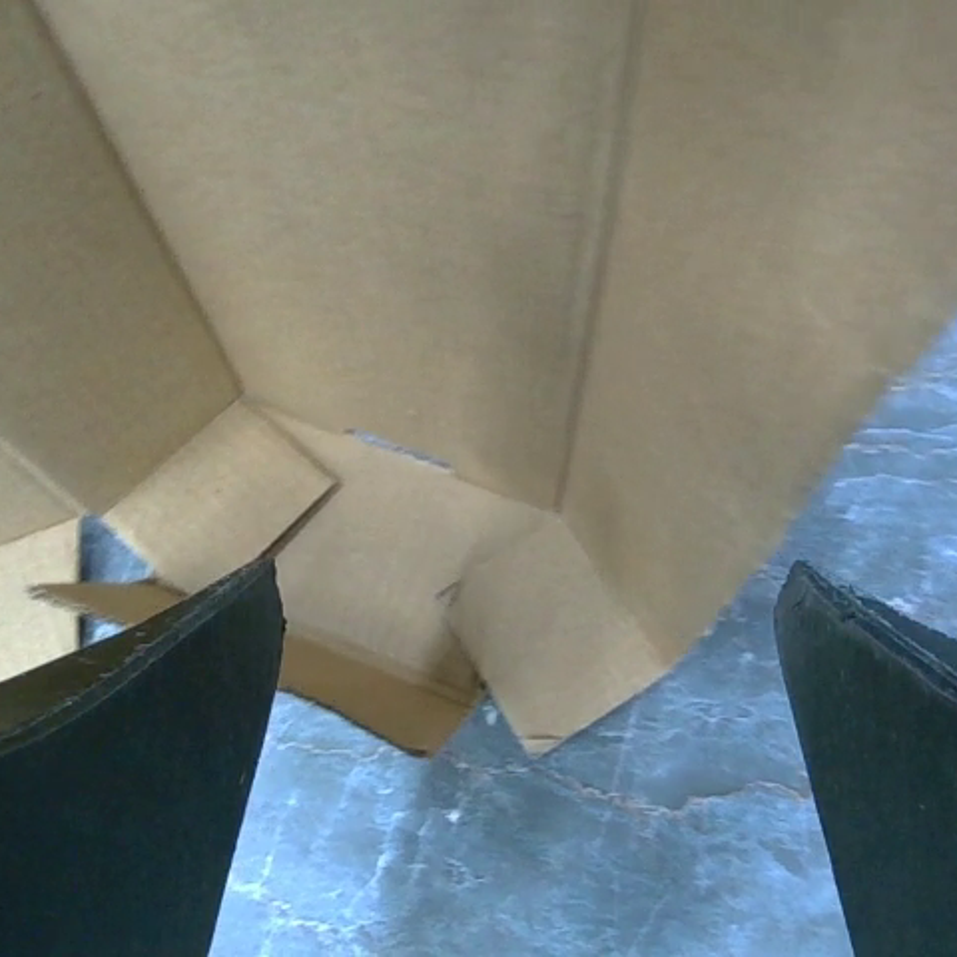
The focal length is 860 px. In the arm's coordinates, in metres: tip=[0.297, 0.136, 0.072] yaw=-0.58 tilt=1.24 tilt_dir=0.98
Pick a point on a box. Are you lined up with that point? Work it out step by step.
Box: at (132, 248)
Where the gripper would land, going straight down: (524, 639)
Error right in the image ≈ -0.082 m
Error up in the image ≈ 0.070 m
Image right, in the arm's axes = (cos(yaw), sin(yaw)) = (cos(-0.58), sin(-0.58)) = (0.836, -0.548)
Image up, in the arm's axes = (-sin(yaw), cos(yaw)) = (0.548, 0.836)
Move = error right × image right + error up × image up = -0.082 × (0.836, -0.548) + 0.070 × (0.548, 0.836) = (-0.030, 0.103) m
New position = tip + move = (0.297, 0.136) + (-0.030, 0.103) = (0.267, 0.239) m
Distance to move = √((-0.030)² + 0.103²) = 0.107 m
Lined up (within 0.02 m)? 0.107 ≥ 0.02, so no
